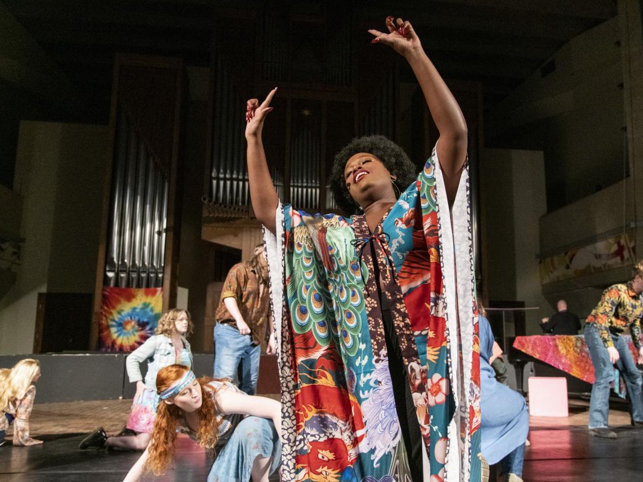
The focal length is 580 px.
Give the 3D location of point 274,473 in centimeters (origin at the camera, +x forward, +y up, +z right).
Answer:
(351, -142, -28)

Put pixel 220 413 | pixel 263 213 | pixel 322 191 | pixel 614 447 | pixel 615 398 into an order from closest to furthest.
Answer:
pixel 263 213
pixel 220 413
pixel 614 447
pixel 615 398
pixel 322 191

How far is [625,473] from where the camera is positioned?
319cm

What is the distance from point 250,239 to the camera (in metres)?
9.39

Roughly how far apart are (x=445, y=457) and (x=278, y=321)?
521mm

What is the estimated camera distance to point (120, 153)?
9.53 m

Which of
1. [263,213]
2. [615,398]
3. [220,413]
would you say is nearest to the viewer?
[263,213]

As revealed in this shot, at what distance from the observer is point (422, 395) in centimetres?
128

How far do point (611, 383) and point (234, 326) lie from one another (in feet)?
11.2

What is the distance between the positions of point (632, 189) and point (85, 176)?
30.1ft

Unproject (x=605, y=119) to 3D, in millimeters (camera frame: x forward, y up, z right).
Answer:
(9394, 2036, 4745)

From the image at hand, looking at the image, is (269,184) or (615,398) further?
(615,398)

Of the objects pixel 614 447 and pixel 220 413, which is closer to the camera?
pixel 220 413

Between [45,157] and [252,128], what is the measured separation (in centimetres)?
1030

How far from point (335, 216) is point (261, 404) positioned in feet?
4.46

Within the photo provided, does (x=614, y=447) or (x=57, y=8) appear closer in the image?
(x=614, y=447)

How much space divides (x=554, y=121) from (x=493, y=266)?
3155mm

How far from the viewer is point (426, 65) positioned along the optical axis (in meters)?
1.31

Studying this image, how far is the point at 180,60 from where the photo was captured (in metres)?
9.70

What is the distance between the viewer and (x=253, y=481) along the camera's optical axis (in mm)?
2712

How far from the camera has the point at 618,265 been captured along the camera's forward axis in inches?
328

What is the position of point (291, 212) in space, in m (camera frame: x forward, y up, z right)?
(1.55, 0.08, -0.08)

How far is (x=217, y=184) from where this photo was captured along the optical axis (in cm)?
882
